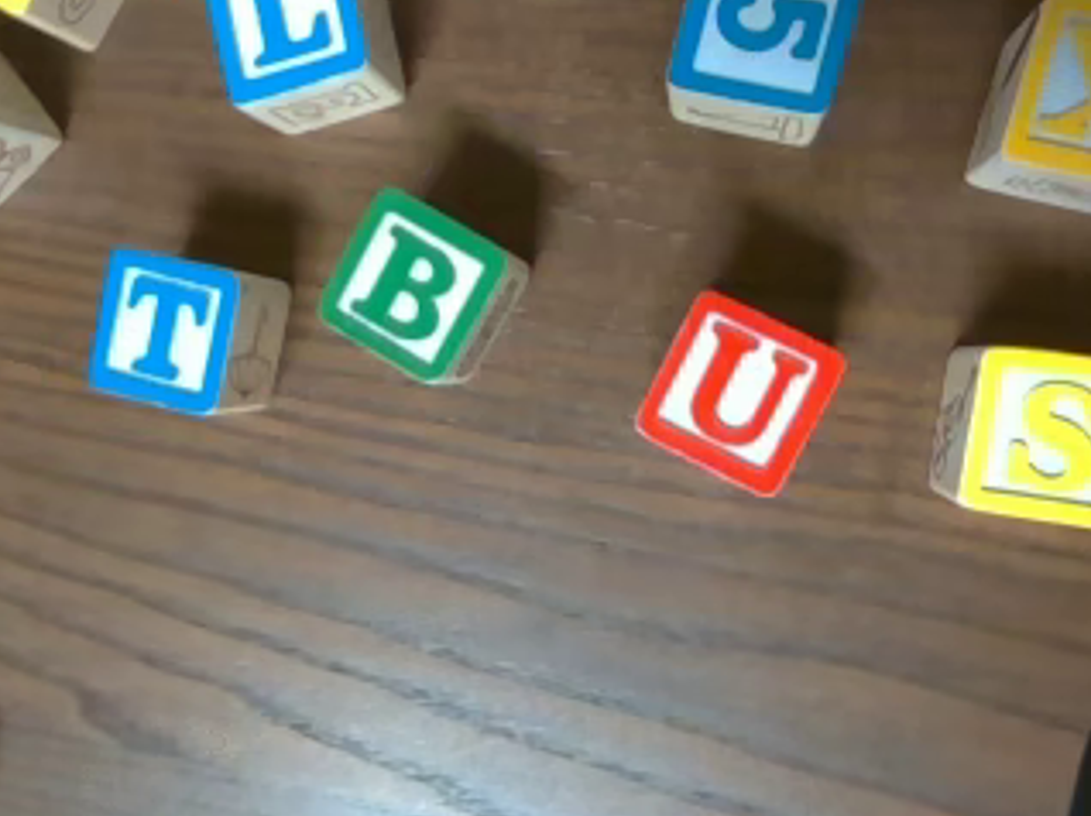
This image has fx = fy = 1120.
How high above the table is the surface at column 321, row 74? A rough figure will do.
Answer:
around 3 cm
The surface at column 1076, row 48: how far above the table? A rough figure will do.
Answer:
around 3 cm
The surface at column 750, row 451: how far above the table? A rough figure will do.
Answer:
around 3 cm
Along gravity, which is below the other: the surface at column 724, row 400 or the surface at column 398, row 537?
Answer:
the surface at column 398, row 537
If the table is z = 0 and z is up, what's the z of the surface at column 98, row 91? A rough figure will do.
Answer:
around 0 cm
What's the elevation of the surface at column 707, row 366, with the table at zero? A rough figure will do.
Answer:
around 3 cm
